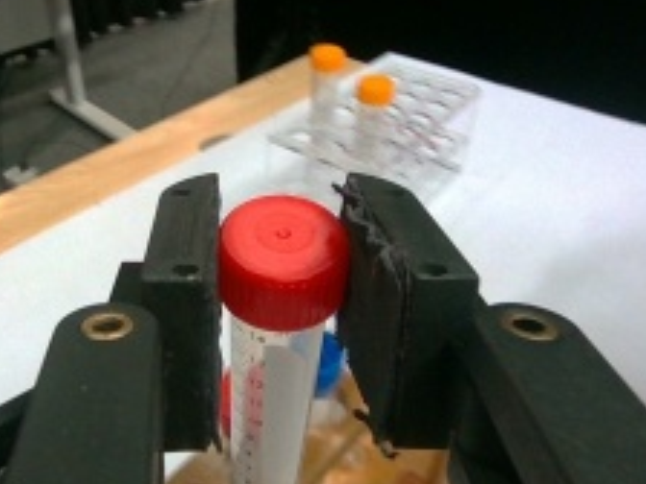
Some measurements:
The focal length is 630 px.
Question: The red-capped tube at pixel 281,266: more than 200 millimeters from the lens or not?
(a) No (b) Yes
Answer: a

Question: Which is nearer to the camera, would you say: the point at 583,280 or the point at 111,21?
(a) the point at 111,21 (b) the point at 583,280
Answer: b

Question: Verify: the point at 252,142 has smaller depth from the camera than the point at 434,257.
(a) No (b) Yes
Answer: a

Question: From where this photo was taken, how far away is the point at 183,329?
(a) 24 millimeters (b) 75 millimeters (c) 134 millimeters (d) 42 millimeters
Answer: b

